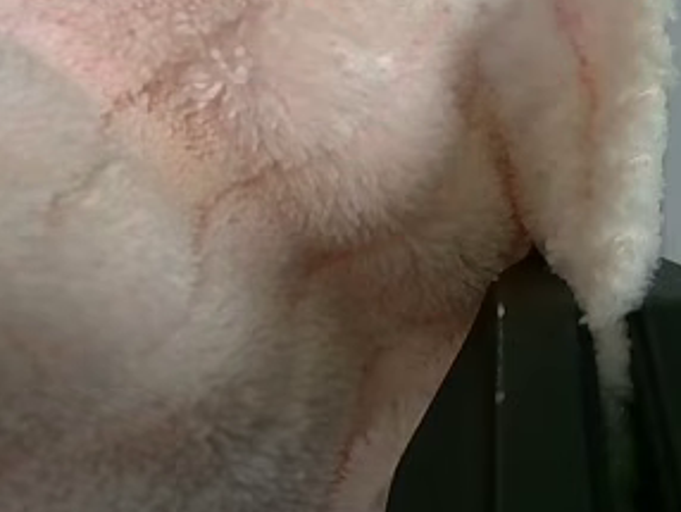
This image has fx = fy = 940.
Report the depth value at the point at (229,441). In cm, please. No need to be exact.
9cm

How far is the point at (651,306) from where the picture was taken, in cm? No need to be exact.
7cm

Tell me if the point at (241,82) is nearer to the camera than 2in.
Nope

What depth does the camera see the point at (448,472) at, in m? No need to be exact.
0.07m

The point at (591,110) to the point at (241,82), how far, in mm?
32mm

